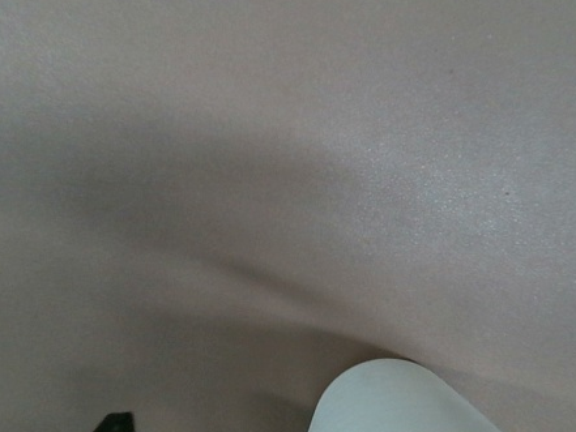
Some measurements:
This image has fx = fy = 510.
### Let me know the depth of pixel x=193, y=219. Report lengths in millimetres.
Maybe 189 millimetres.

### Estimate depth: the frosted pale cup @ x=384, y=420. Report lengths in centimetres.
Roughly 12.8 centimetres from the viewpoint.

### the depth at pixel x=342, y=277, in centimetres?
18.7 centimetres.

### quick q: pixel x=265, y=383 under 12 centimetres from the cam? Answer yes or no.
No

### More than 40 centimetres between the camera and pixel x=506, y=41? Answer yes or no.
No

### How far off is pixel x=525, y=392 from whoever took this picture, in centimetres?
About 18.6 centimetres from the camera.

